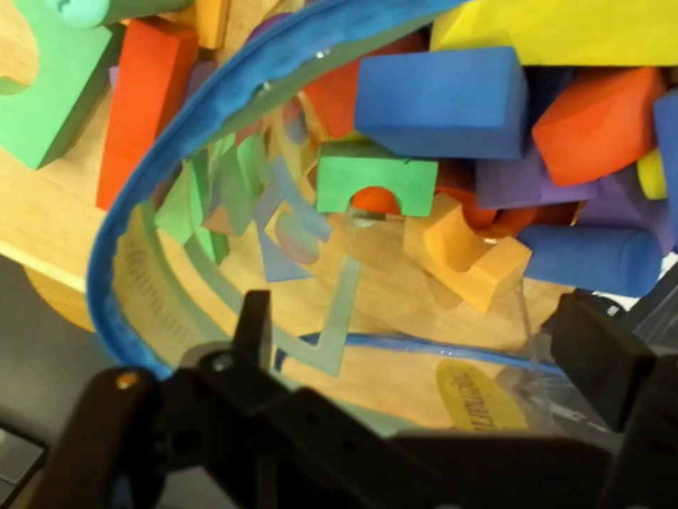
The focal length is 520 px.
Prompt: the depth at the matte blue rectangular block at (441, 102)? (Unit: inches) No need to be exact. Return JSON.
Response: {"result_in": 10}

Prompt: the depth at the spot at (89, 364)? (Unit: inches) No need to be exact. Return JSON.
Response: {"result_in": 81}

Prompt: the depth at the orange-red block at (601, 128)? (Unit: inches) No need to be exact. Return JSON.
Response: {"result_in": 10}

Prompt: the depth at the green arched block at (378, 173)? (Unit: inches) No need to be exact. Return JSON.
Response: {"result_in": 14}

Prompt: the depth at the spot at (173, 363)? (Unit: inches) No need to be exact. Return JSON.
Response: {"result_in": 8}

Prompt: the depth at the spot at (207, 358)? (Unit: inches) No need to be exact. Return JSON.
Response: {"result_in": 4}

